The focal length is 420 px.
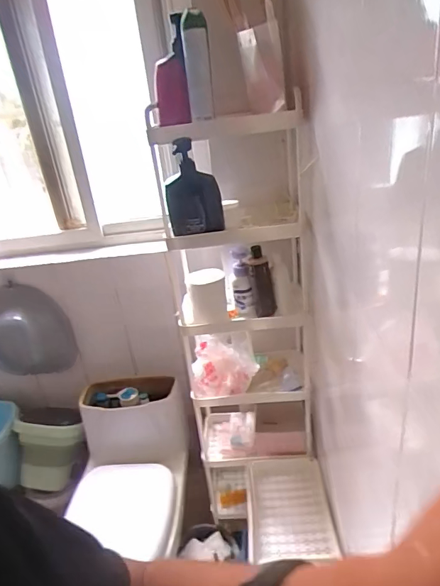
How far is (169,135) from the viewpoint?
0.87 meters

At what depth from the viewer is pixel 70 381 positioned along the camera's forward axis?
1.70 metres

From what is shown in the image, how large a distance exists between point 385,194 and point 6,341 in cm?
134.2

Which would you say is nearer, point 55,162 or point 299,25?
point 299,25

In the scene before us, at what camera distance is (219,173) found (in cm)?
101.4

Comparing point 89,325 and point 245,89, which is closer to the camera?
point 245,89

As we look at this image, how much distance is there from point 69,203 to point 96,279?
0.935 feet

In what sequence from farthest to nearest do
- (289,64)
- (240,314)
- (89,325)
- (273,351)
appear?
(89,325)
(273,351)
(240,314)
(289,64)

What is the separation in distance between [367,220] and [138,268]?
80.0 centimetres

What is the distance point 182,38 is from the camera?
832 mm

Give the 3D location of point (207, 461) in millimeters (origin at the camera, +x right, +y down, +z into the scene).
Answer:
(-37, 500, 1238)

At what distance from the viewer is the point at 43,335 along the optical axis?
1.49 meters

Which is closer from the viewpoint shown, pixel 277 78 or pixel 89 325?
pixel 277 78

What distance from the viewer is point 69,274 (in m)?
1.51

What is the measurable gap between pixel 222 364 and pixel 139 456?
1.954 ft

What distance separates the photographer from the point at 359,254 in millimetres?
1053

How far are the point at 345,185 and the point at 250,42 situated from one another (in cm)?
36.4

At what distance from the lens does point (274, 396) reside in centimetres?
112.6

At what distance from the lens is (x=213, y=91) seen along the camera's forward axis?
993mm

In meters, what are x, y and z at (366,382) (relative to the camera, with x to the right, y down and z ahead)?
(0.399, 0.242, 1.136)

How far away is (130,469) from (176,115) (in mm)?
1082

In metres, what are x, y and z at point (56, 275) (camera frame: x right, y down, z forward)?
(-0.591, -0.063, 1.509)

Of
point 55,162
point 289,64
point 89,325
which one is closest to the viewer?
point 289,64
